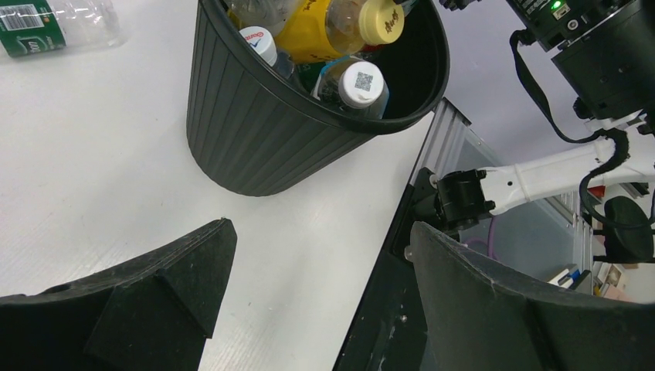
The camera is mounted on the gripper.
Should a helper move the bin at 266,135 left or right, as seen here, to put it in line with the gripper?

right

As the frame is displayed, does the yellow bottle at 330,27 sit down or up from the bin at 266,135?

up

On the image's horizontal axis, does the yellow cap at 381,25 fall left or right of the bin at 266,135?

right

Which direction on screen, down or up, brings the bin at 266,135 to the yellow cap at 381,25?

up

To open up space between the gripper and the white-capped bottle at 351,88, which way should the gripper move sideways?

left

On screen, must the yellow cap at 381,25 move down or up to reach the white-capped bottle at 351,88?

down

